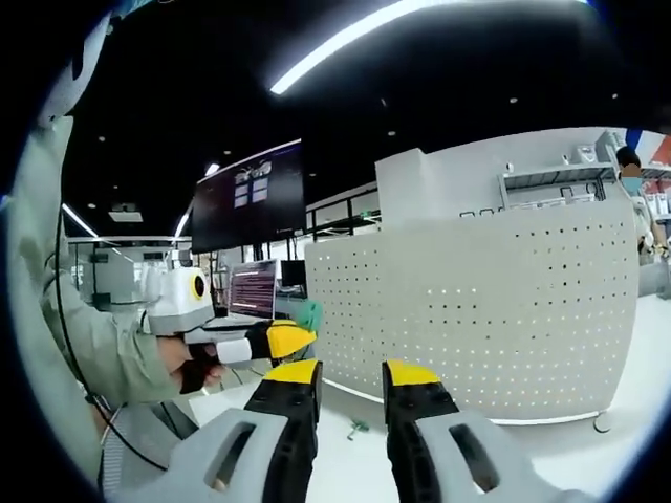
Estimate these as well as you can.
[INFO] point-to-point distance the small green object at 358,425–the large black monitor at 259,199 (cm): 74
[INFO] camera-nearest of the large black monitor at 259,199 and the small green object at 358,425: small green object
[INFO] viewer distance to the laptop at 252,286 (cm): 84
